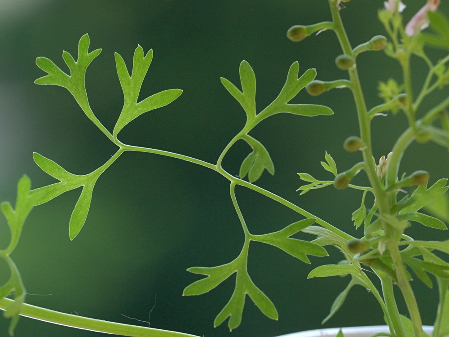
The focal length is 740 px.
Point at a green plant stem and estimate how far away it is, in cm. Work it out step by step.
Location: (243, 184)
Endpoints: (122, 144), (352, 238)
Span in the image = √((352 - 122)² + (238 - 144)²) = 248 px
Actual span ≈ 3.1 cm
Distance = focal length × actual span / span in the image = 740 × 3.1 / 248 = 9.2 cm
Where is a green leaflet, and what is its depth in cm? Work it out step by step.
Location: (281, 98)
Endpoints: (224, 86), (332, 111)
Span in the image = √((332 - 224)² + (111 - 86)²) = 111 px
Actual span ≈ 1.4 cm
Distance = focal length × actual span / span in the image = 740 × 1.4 / 111 = 9.3 cm
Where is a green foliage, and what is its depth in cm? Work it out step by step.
Location: (238, 291)
Endpoints: (190, 268), (277, 316)
Span in the image = √((277 - 190)² + (316 - 268)²) = 99 px
Actual span ≈ 1.2 cm
Distance = focal length × actual span / span in the image = 740 × 1.2 / 99 = 9.0 cm
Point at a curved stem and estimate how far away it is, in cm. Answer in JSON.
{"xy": [238, 209], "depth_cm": 9.6}
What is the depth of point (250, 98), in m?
0.096
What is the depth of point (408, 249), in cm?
8.6
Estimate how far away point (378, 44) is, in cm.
8.3
